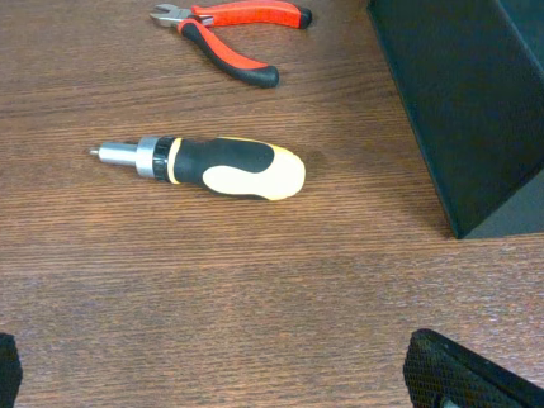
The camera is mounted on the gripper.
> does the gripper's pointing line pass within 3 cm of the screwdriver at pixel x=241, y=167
Yes.
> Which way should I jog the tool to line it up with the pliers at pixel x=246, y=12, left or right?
The answer is right.
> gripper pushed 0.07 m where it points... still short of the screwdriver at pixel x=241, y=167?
Yes.
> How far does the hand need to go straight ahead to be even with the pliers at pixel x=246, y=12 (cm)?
24.0 cm in the pointing direction.
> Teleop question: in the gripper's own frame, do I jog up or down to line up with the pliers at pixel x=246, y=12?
It's up.
